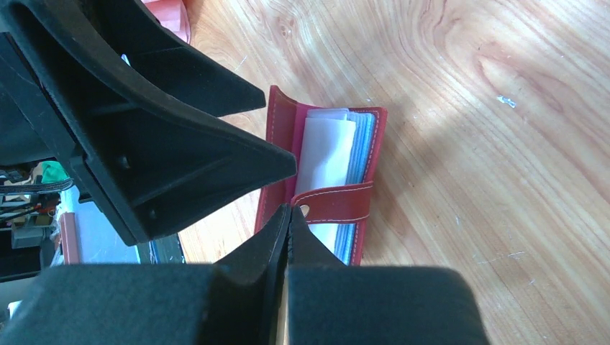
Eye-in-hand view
**Question:** How far away does the point at (544, 54) sit from the point where this was shot? [millimeters] Just the number.
**Answer:** 145

**Question:** How far away does the point at (339, 146) sit from the point where this was shot? [millimeters] Just the number.
**Answer:** 197

**Question:** How far away does the point at (119, 47) sit from the point where this was shot? [millimeters] Just the number.
**Answer:** 173

